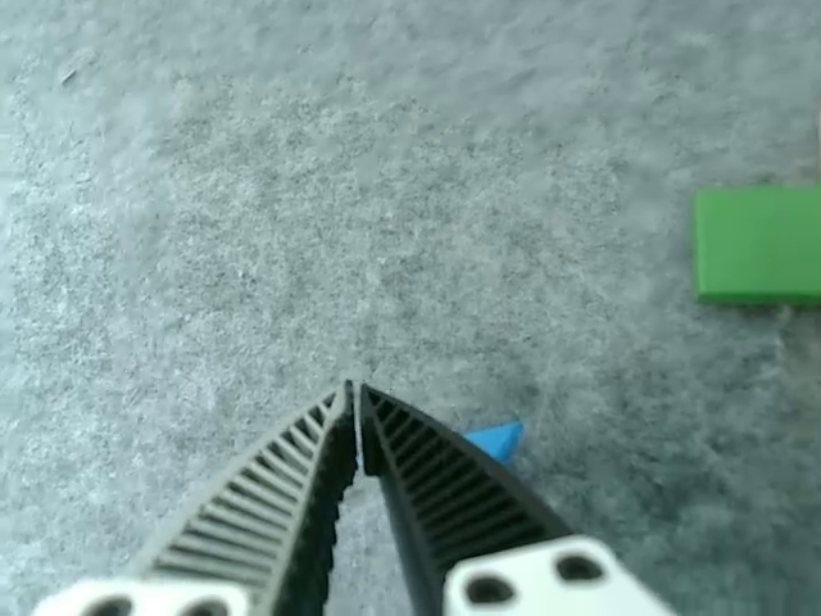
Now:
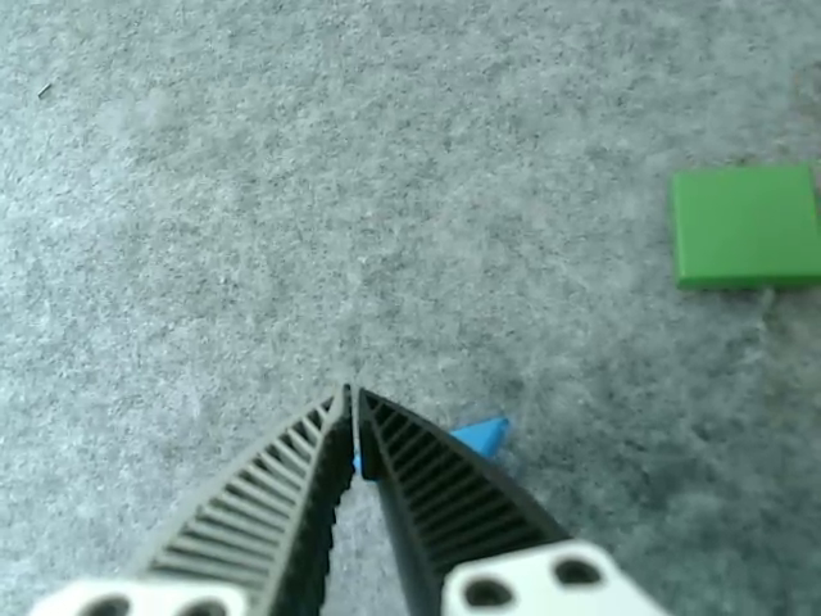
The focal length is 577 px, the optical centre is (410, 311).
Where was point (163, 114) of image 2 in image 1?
[187, 107]
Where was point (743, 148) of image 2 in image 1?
[765, 168]
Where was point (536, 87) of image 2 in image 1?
[561, 98]
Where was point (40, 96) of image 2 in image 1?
[64, 83]
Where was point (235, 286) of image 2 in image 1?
[253, 281]
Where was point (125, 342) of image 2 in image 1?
[141, 331]
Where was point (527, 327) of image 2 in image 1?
[544, 334]
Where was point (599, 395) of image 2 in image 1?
[614, 405]
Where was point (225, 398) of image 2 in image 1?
[239, 392]
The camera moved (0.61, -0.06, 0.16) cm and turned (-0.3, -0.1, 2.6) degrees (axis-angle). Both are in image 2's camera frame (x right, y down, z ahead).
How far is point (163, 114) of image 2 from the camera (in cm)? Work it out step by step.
Same point in image 1: (187, 107)
Lens distortion: small
With the camera's turn undone = (187, 107) rotated by (0.3, 0.1, -2.6) degrees = (179, 114)
Disparity in x = 179 − 163 = 16 px
Pixels from centre = 179 − 410 = -231 px
Depth = (focal length × move right − pixels from centre × move ahead) ÷ disparity = (577 × 0.61 − (-231) × 0.16) ÷ 16 = (351.97 − (-36.96)) ÷ 16 = 388.93 ÷ 16 = 24.3 cm
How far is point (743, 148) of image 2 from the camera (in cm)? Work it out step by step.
Same point in image 1: (765, 168)
Lens distortion: small
With the camera's turn undone = (765, 168) rotated by (0.3, 0.1, -2.6) degrees = (760, 149)
Disparity in x = 760 − 743 = 17 px
Pixels from centre = 760 − 410 = 350 px
Depth = (focal length × move right − pixels from centre × move ahead) ÷ disparity = (577 × 0.61 − 350 × 0.16) ÷ 17 = (351.97 − 56) ÷ 17 = 295.97 ÷ 17 = 17.4 cm
